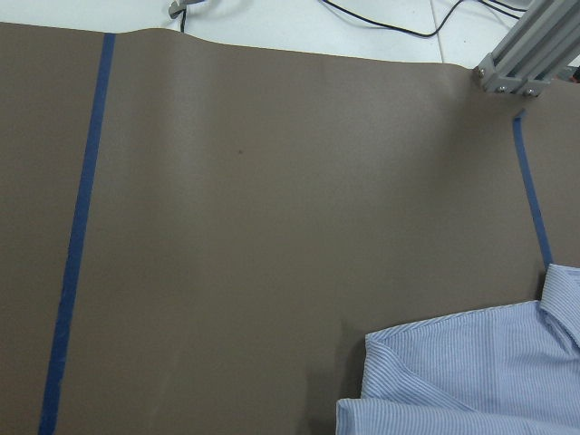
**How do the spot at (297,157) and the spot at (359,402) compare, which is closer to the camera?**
the spot at (359,402)

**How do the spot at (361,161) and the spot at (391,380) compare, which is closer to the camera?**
the spot at (391,380)

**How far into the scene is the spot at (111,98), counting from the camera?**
35.9 cm

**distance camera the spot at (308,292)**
32.8 cm

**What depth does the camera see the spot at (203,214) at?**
33.6 cm

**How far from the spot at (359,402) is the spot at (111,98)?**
31.1 cm

